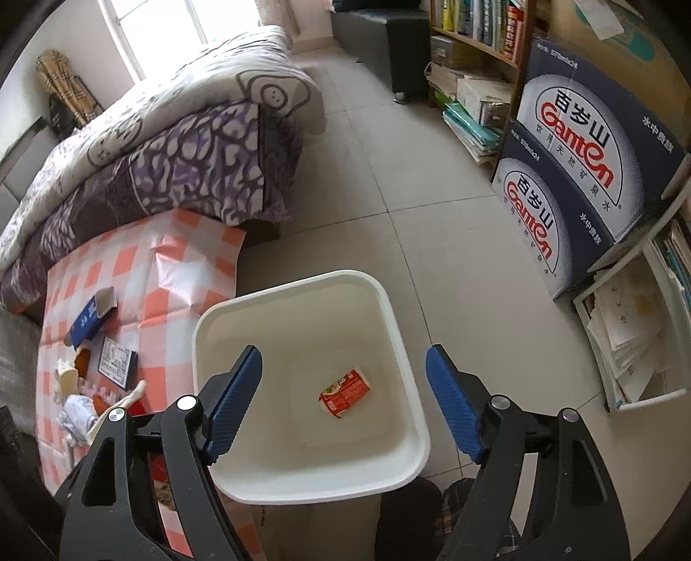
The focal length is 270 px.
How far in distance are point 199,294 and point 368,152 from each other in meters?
0.673

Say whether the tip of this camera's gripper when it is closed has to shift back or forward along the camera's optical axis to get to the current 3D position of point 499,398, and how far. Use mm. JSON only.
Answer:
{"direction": "back", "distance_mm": 59}

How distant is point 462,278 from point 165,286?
55.9 cm

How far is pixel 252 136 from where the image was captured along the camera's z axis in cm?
38.9

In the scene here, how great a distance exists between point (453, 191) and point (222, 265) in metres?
0.599

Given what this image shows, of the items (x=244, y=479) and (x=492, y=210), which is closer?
(x=244, y=479)

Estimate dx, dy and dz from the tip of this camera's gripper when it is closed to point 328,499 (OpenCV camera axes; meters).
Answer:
(-0.016, 0.158, 0.051)

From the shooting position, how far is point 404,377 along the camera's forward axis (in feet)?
0.740

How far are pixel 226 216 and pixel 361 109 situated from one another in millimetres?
809

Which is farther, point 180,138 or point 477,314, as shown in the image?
point 477,314

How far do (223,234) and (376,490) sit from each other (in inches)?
18.51

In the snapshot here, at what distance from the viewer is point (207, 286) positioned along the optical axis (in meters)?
0.331

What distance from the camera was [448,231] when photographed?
0.599 meters

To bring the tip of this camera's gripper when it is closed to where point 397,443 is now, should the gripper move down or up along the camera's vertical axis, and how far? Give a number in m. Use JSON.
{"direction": "down", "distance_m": 0.184}

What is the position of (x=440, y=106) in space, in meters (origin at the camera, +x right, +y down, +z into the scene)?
(0.358, -0.666, 0.800)

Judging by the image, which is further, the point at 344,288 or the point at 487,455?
the point at 344,288

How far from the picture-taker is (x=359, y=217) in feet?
2.129

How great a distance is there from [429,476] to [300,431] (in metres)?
0.255

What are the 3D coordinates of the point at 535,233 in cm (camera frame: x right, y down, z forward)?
(44.2, -11.4, 49.9)

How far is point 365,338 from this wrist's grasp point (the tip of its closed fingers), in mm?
249

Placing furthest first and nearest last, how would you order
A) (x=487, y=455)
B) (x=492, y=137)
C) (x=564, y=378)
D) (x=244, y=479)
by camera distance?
(x=492, y=137)
(x=564, y=378)
(x=244, y=479)
(x=487, y=455)

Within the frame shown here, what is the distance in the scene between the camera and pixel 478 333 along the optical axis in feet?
1.593

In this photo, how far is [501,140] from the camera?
52.1cm

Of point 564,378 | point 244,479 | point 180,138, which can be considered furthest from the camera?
point 564,378

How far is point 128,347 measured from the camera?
27.4cm

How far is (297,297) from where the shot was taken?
288 millimetres

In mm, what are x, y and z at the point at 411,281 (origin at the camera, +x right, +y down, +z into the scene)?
(140, -3, 556)
